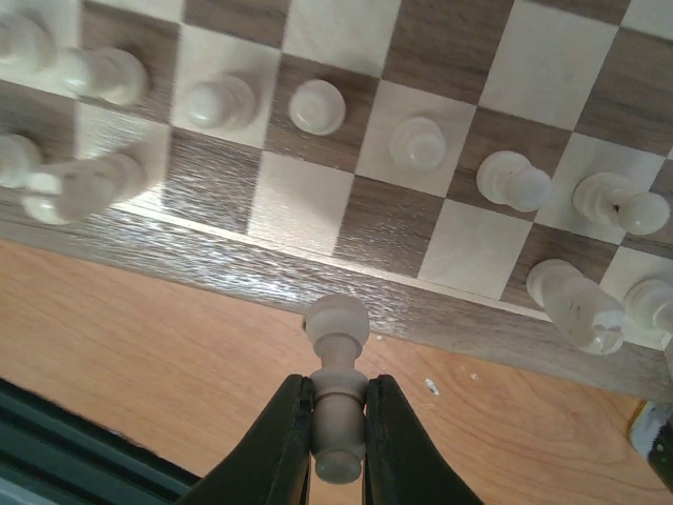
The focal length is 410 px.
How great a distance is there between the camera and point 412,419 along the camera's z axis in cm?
7.0

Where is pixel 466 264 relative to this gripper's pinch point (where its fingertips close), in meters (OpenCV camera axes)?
(0.043, -0.028, 0.046)

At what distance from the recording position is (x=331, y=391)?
8.9 cm

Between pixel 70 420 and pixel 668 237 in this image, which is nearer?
pixel 668 237

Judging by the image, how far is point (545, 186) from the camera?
10.5 cm

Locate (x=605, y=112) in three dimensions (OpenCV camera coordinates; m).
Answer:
(0.081, -0.041, 0.122)

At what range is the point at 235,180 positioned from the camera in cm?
13.6

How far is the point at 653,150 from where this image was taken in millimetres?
125

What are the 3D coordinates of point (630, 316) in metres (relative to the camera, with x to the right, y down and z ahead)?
(0.102, 0.023, 0.141)

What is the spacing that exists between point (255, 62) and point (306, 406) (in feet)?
0.326

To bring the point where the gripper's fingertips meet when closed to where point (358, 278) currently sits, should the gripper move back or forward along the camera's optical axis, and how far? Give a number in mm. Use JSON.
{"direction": "forward", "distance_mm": 50}

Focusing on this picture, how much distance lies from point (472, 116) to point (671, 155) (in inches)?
2.45

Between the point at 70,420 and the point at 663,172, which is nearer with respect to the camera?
the point at 663,172

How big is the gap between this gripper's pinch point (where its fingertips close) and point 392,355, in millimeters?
92

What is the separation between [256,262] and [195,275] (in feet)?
0.077

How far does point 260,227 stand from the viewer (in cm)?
14.1

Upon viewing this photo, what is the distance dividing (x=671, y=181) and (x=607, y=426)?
12.3 cm

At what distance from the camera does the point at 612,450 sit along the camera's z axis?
7.66 inches

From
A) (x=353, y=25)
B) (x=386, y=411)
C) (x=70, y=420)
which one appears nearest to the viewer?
(x=386, y=411)

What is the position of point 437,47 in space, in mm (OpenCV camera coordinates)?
(30, -59, 119)

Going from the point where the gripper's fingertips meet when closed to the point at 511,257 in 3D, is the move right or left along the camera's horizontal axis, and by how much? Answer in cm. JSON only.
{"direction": "right", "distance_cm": 5.8}

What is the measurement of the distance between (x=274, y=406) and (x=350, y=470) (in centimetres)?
2.3

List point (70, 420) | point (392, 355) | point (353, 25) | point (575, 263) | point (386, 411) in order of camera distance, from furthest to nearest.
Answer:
point (70, 420)
point (392, 355)
point (575, 263)
point (353, 25)
point (386, 411)

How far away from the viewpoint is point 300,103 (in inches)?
4.01

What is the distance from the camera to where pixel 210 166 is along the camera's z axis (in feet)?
0.443

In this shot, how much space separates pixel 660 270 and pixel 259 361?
0.525ft

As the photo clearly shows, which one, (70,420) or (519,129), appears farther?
(70,420)
